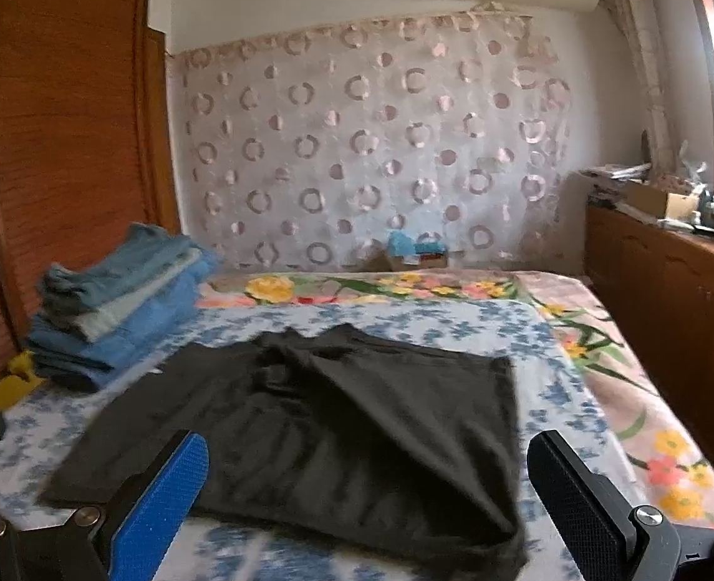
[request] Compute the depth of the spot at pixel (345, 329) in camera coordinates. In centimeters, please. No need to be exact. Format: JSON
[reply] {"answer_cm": 46}
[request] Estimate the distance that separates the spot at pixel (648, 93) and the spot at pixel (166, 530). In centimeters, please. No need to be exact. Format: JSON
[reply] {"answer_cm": 232}
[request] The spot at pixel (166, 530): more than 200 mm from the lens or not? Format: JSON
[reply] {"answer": false}
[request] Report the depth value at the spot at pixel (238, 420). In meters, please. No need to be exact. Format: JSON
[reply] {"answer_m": 0.31}
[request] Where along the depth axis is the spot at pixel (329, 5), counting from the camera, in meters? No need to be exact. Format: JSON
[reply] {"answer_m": 1.81}
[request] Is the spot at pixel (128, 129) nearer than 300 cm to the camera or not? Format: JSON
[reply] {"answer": true}
